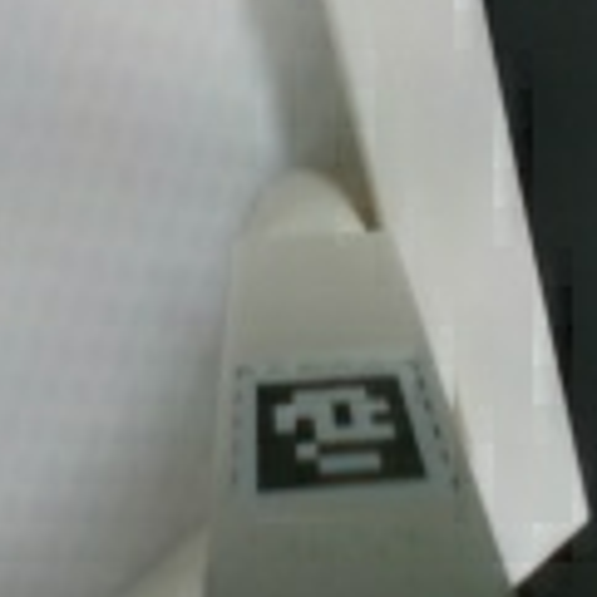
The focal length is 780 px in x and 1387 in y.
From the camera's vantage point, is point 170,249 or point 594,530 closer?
point 170,249

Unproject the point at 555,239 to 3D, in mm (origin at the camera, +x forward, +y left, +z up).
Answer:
(188, -62, 8)

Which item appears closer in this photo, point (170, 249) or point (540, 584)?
point (170, 249)

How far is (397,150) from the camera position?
0.155m

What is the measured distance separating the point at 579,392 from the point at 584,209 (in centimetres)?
2.6

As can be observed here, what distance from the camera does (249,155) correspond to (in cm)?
17.7

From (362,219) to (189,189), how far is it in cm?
4.0

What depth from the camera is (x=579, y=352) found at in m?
0.192

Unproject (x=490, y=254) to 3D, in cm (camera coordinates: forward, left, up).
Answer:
(16.0, -4.0, 0.5)

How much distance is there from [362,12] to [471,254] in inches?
1.41

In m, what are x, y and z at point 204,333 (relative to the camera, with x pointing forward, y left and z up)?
(0.182, 0.022, -0.005)

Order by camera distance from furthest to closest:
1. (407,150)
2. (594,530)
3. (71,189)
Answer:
1. (594,530)
2. (71,189)
3. (407,150)

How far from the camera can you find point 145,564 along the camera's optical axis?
0.188 meters

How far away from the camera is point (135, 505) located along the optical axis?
18.6 cm

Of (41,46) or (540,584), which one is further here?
(540,584)

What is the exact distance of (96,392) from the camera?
0.182 m

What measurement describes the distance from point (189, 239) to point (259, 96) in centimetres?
2.4

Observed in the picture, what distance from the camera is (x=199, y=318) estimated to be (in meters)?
0.181

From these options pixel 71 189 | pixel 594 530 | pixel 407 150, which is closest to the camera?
pixel 407 150

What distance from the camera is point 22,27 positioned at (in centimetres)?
17.0

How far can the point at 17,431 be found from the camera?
18.2 centimetres

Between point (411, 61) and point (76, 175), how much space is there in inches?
2.99

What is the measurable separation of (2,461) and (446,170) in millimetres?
108
